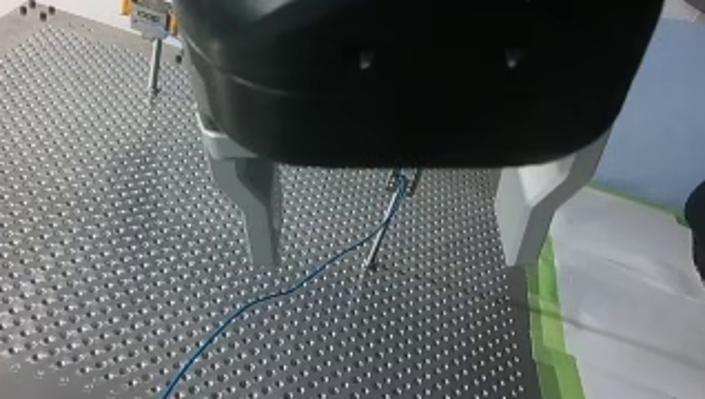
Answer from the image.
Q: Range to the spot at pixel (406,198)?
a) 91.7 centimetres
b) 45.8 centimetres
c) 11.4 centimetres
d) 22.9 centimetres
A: a
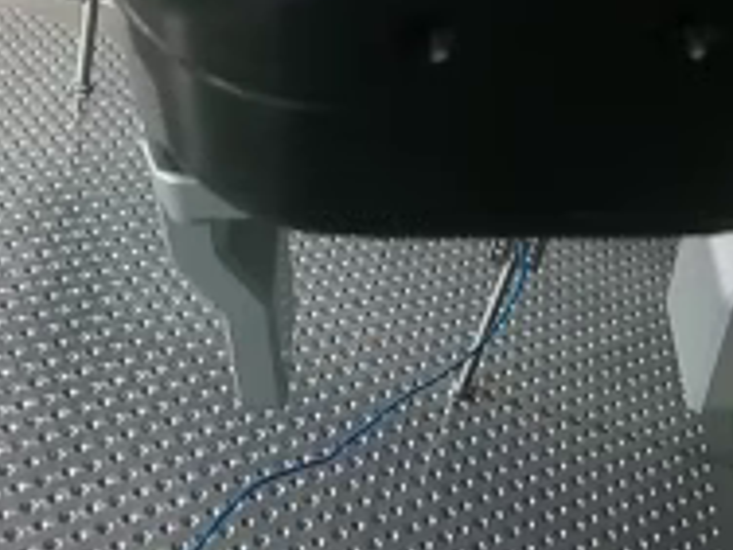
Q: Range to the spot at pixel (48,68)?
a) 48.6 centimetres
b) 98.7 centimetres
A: b
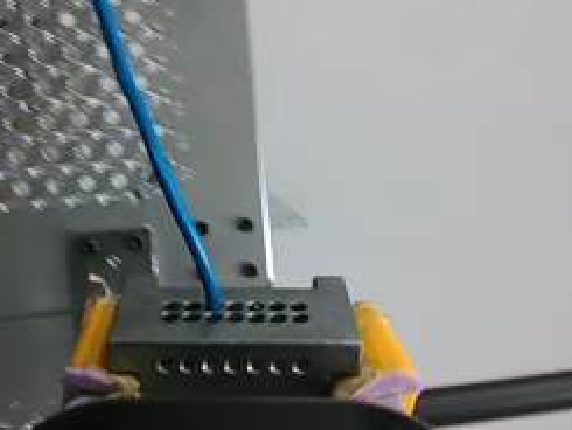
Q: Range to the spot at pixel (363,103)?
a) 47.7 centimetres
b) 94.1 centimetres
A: a
